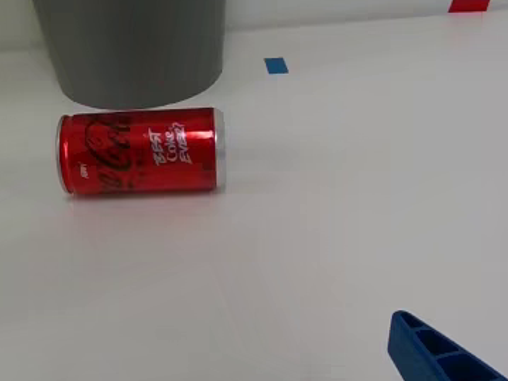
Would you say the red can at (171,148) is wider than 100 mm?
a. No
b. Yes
a
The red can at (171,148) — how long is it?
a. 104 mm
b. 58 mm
a
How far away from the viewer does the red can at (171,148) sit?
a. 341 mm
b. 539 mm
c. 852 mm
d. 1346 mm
a
